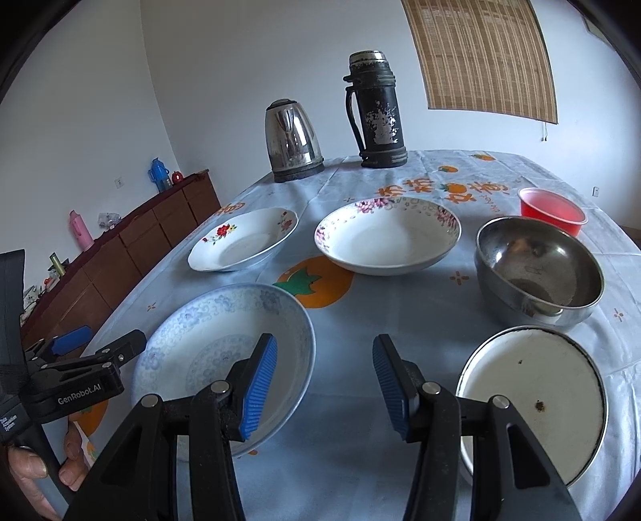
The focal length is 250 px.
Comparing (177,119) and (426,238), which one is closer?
(426,238)

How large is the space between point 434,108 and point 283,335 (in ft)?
6.429

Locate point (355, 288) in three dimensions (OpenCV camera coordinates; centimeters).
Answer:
(3.3, 1.3, 24.8)

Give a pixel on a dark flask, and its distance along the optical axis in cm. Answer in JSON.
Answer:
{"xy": [375, 110], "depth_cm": 50.6}

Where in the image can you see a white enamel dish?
[533,397]

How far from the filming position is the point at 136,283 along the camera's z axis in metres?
1.557

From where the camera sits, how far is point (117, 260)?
1379 mm

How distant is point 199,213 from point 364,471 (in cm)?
254.7

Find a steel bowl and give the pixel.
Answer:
(537, 269)

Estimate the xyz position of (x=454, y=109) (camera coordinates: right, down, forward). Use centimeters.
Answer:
(98.2, -124.7, 133.5)

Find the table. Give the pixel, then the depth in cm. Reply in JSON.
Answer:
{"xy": [401, 305], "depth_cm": 21.6}

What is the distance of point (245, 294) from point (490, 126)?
2062 millimetres

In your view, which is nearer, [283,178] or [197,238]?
[197,238]

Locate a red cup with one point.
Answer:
[551,211]

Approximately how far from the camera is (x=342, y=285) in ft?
0.839

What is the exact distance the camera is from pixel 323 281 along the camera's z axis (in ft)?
0.880

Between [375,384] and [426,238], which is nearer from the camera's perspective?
[375,384]

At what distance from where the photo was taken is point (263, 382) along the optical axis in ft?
0.301

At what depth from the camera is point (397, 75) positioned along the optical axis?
1.297 metres

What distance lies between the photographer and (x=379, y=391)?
0.157m

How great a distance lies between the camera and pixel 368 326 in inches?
8.11

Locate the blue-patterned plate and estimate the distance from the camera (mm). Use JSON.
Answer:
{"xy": [192, 341], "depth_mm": 222}

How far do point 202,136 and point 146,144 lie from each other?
0.664m
